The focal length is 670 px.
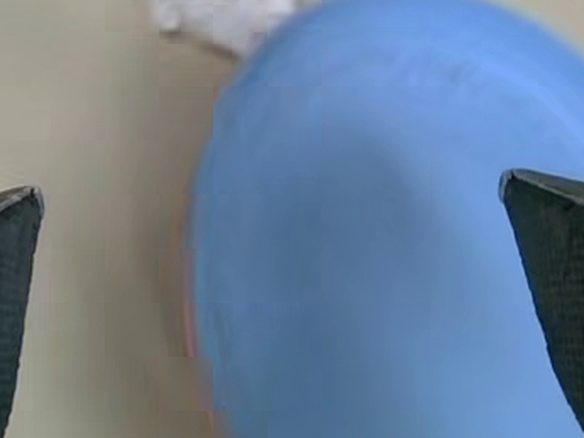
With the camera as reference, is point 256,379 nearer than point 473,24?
Yes

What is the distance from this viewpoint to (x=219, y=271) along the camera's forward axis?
0.166 m

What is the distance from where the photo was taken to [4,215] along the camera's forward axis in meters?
0.083

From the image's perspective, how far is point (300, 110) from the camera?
0.199 metres

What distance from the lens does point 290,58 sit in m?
0.197

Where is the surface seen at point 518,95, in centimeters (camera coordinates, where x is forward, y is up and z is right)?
(24.7, 4.4, 8.0)

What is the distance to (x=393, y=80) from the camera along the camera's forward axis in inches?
8.77

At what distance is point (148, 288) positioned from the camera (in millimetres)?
166

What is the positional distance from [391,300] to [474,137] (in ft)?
0.239

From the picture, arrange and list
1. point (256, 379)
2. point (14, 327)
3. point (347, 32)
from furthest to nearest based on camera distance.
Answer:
point (347, 32), point (256, 379), point (14, 327)

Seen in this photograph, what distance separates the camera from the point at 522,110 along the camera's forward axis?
0.247 meters

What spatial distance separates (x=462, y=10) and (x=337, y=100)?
0.057 m

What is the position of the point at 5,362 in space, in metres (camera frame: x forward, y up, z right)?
(0.082, -0.018, -0.036)

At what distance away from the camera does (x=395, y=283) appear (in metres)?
0.199

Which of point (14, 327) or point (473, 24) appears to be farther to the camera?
point (473, 24)

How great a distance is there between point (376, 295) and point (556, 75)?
11.4cm

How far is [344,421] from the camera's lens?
0.579ft

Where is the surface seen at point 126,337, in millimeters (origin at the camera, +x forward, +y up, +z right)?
(156, -28, -39)

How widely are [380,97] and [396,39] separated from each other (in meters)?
0.021

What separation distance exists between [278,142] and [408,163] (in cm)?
4.9

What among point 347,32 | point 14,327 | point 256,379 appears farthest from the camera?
point 347,32

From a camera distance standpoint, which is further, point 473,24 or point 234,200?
point 473,24
